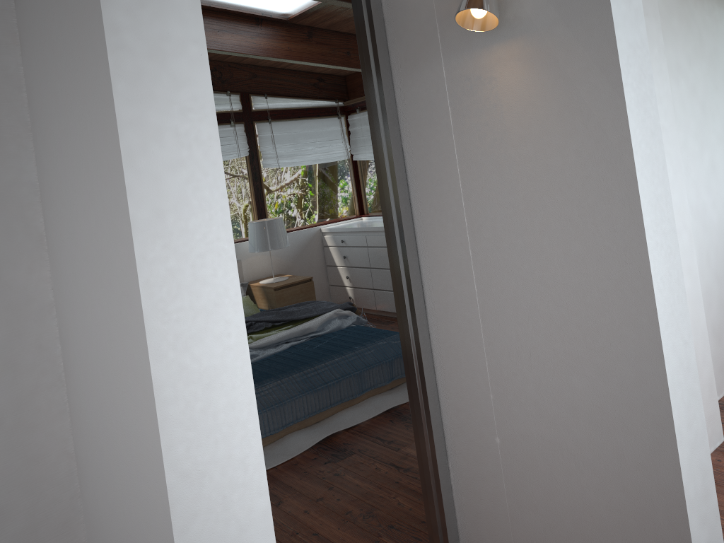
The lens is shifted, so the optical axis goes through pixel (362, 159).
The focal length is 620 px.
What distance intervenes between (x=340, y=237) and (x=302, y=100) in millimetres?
1581

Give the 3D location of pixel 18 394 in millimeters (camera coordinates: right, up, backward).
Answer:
(-696, -475, -1248)

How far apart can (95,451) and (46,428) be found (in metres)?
0.18

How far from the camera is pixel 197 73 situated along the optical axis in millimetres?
975

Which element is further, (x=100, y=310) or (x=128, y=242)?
(x=100, y=310)

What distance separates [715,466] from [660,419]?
60.2 inches

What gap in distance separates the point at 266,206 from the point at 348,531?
4.18 m

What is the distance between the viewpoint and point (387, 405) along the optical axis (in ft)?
12.2

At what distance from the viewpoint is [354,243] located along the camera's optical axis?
6.23 metres

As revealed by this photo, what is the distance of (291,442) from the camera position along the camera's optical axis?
3.38m

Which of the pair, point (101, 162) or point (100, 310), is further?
point (100, 310)

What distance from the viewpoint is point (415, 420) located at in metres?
2.06

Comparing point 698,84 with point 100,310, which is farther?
point 698,84

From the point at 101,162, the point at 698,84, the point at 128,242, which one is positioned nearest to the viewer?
the point at 128,242

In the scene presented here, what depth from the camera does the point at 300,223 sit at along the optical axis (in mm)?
6681

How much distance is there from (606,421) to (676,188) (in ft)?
4.99

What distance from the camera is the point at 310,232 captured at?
21.6 feet

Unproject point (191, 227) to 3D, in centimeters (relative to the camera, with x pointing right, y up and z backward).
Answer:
(-26, -10, -94)

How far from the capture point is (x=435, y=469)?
2006 millimetres

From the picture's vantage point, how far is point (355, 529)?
8.24 ft

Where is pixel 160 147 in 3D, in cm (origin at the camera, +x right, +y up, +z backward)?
(-30, 2, -92)

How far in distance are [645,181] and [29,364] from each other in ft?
4.66

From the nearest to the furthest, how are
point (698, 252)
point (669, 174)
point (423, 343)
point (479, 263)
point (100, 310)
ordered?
point (100, 310) → point (479, 263) → point (423, 343) → point (669, 174) → point (698, 252)
